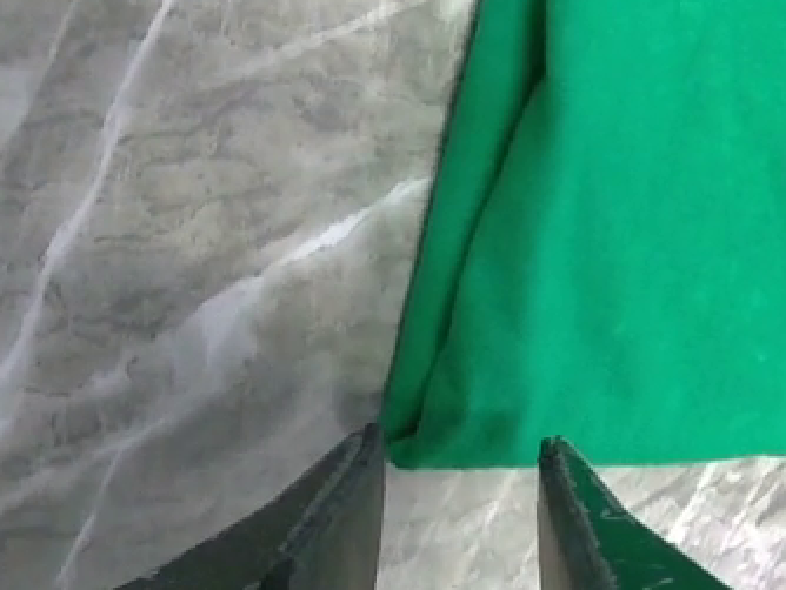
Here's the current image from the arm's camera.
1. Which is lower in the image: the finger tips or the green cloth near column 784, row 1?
the finger tips
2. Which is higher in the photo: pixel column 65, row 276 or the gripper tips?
pixel column 65, row 276
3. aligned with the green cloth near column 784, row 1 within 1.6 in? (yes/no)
no
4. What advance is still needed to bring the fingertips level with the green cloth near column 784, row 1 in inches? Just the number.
3.9
